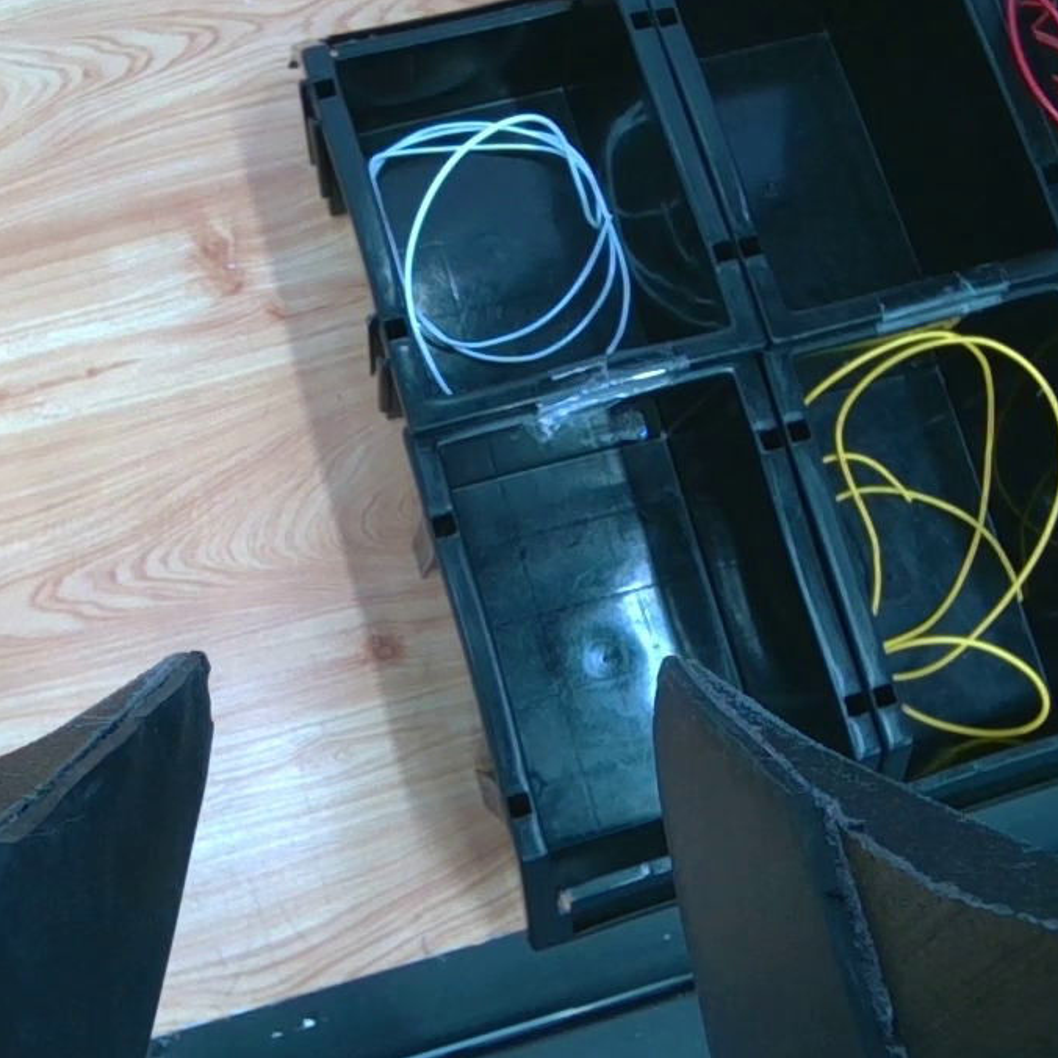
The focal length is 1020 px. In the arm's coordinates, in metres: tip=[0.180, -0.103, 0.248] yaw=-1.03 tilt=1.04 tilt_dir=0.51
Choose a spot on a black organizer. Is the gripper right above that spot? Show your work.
Black organizer: pixel (642, 536)
Where the gripper would land: (404, 711)
Error right in the picture ≈ 0.093 m
Error up in the picture ≈ 0.069 m
Picture right, in the arm's axes = (cos(yaw), sin(yaw)) = (cos(-1.03), sin(-1.03)) = (0.515, -0.857)
Picture up, in the arm's axes = (-sin(yaw), cos(yaw)) = (0.857, 0.515)
Move = error right × picture right + error up × picture up = 0.093 × (0.515, -0.857) + 0.069 × (0.857, 0.515) = (0.107, -0.044) m
Target = tip + move = (0.180, -0.103) + (0.107, -0.044) = (0.287, -0.147) m
Distance to move = √(0.107² + (-0.044)²) = 0.116 m
Lined up (within 0.02 m)? 0.116 ≥ 0.02, so no
